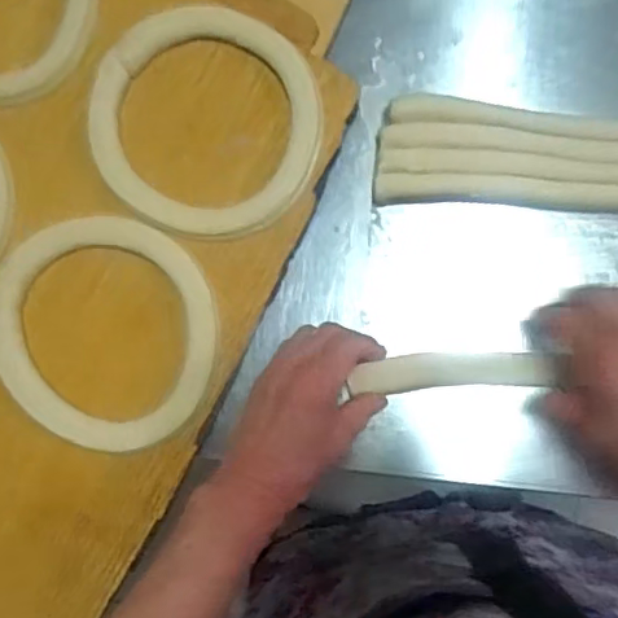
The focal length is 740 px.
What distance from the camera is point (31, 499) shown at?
530 mm

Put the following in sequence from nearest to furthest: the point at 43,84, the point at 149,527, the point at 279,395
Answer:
the point at 279,395, the point at 149,527, the point at 43,84

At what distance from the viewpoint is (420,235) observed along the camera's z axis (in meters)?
0.534

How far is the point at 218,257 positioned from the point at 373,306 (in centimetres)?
11.7

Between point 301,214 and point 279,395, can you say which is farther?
point 301,214

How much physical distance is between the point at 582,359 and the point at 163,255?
28.8 centimetres

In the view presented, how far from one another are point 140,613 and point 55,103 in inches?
15.08

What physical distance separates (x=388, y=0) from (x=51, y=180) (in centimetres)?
28.6

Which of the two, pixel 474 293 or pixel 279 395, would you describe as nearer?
pixel 279 395

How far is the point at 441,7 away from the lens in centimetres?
55.0

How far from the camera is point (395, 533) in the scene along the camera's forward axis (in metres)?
0.647

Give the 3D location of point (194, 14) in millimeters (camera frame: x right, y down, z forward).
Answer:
(-82, -210, 539)

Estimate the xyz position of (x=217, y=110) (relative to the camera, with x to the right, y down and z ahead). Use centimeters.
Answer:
(-6.6, -14.2, 54.0)

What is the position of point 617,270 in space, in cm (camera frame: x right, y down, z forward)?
(21.7, -2.7, 51.7)

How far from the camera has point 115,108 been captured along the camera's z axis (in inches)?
21.43

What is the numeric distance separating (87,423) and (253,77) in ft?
0.898

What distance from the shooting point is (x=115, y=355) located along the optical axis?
0.557 metres

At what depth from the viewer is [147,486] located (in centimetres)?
51.5

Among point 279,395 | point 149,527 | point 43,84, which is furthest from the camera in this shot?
point 43,84

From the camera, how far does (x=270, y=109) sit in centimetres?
53.4

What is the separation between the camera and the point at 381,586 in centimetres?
48.5

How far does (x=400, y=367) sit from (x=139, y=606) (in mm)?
230
